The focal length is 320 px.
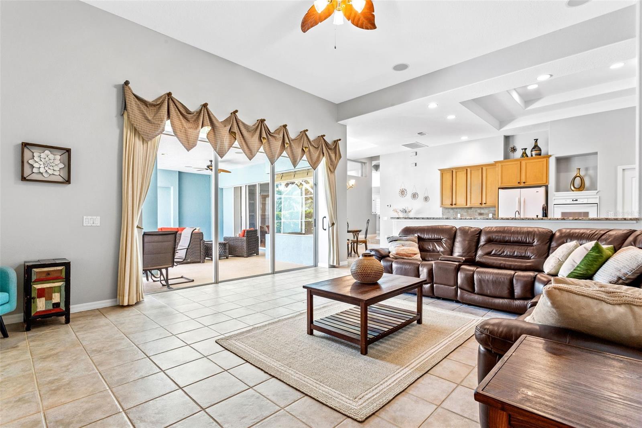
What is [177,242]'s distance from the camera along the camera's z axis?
5.60 meters

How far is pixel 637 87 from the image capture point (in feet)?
12.3

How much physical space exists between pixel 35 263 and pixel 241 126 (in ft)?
10.2

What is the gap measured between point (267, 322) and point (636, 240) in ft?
12.1

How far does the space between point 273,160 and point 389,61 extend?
2.43 metres

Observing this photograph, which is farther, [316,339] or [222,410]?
[316,339]

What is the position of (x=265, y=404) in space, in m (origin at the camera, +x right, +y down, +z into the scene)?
(-0.32, 1.11, 1.87)

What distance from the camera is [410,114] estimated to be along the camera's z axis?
6266mm

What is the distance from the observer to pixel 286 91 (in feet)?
19.1

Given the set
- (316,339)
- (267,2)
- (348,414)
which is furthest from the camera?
(267,2)

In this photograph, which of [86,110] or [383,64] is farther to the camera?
[383,64]

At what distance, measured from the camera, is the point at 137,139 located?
3986 millimetres

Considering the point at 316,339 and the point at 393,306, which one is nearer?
the point at 316,339

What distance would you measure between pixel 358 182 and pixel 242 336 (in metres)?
10.4

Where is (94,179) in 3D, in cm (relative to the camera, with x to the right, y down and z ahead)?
(-261, -40, 372)

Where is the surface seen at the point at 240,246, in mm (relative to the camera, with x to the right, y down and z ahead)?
(-1859, 759, 7500)

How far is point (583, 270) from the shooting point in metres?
2.78

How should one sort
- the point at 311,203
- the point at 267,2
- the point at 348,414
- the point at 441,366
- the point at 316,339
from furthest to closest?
the point at 311,203 > the point at 267,2 > the point at 316,339 > the point at 441,366 > the point at 348,414

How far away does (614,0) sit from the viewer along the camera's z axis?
355cm

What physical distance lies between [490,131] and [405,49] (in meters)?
4.27

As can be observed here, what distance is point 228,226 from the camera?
6.94 meters

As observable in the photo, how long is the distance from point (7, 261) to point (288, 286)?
318 centimetres

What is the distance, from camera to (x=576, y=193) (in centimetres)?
676
